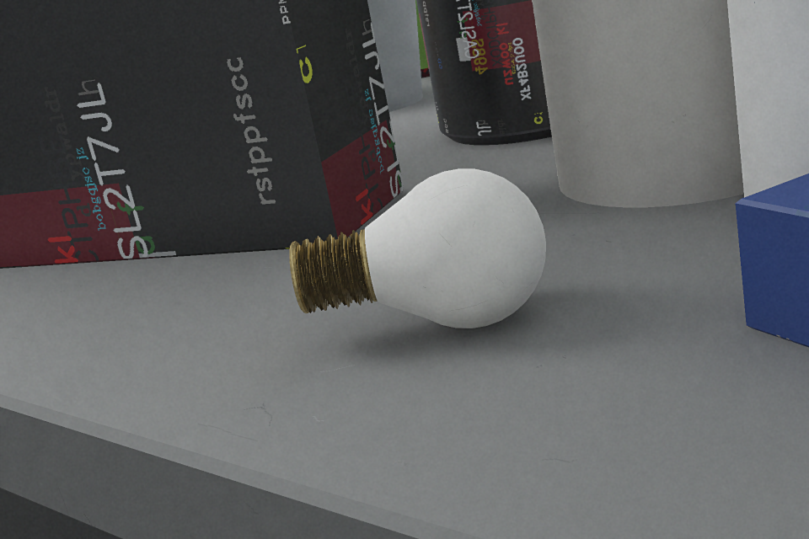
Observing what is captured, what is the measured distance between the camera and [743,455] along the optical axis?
162mm

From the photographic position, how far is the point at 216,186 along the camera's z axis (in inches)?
12.55

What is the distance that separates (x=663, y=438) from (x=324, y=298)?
86 millimetres

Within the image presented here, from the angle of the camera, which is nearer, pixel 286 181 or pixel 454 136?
pixel 286 181

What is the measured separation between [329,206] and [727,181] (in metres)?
0.113

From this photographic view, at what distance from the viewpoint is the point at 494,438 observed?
0.182m

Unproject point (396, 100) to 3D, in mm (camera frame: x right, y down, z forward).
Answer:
(-4, -84, 515)

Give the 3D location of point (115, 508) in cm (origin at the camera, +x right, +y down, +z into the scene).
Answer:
(-6.3, 5.2, 22.6)

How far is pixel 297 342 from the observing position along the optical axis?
0.244 metres

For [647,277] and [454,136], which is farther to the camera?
[454,136]

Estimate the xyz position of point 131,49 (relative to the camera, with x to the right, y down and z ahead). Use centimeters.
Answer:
(-8.2, -6.6, 31.2)

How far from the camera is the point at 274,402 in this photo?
214 mm

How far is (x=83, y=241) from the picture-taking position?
0.345 metres

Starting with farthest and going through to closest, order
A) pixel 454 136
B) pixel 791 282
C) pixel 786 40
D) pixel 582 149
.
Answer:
pixel 454 136, pixel 582 149, pixel 786 40, pixel 791 282

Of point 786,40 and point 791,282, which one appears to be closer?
point 791,282

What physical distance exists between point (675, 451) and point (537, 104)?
0.782ft

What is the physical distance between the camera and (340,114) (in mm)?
316

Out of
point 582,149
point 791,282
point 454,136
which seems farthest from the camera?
point 454,136

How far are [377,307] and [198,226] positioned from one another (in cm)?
9.5

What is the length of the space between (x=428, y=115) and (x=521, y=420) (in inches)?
12.41

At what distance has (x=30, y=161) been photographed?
0.341m

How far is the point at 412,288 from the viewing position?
219 millimetres

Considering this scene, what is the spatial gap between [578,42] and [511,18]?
9.7 cm
